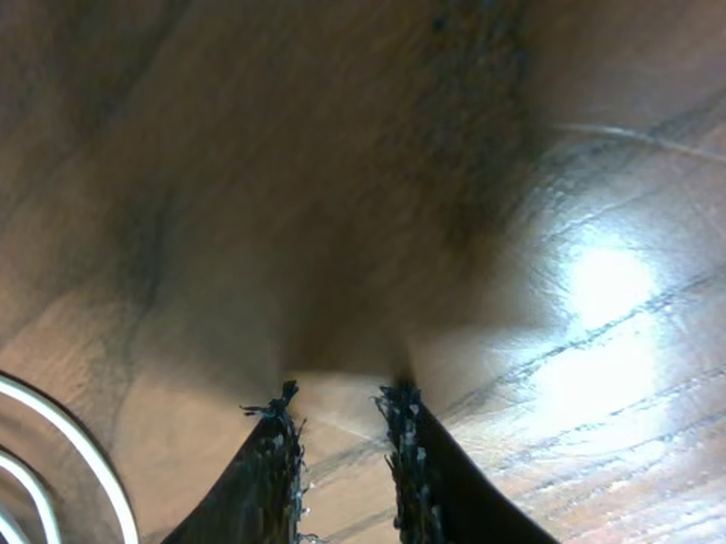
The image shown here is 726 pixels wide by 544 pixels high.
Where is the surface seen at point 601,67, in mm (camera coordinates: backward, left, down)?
(-64, -30, -26)

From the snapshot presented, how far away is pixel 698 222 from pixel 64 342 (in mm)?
113

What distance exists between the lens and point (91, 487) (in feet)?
0.386

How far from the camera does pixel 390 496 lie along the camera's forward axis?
2.67 inches

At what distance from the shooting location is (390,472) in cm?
7.3

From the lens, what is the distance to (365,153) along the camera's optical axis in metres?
0.072

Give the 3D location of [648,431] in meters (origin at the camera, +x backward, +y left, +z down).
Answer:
(-0.093, -0.052, 0.029)

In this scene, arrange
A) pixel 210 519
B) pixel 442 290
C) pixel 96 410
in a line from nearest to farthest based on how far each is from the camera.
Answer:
pixel 210 519, pixel 442 290, pixel 96 410

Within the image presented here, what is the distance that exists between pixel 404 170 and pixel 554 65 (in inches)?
0.92

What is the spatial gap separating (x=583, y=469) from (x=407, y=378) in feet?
0.132

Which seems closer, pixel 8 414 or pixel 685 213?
pixel 685 213

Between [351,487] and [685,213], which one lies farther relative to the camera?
[351,487]

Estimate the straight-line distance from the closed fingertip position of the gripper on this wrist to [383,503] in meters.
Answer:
0.026

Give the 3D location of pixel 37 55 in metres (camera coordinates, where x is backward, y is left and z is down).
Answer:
(-0.069, 0.048, -0.032)

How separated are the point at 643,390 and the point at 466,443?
0.033m

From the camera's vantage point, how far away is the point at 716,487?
0.098 m

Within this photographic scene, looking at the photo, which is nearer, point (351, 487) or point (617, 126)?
point (617, 126)

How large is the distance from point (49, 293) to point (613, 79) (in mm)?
100

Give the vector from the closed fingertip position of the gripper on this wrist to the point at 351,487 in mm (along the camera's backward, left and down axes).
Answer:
(-13, -4, 13)

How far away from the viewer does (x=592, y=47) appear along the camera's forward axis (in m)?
0.063

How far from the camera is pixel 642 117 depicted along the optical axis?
67 mm

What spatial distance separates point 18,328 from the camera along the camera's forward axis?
9.4 centimetres

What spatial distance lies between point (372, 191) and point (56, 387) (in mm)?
82

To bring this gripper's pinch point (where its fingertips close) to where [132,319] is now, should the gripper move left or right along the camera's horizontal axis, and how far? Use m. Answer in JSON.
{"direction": "left", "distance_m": 0.038}

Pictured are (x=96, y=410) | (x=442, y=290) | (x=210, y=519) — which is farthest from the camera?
(x=96, y=410)

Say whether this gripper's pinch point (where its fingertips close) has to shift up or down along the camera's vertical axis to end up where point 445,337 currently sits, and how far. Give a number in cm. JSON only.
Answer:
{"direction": "up", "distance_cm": 2.3}

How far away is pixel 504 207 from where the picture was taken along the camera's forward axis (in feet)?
0.244
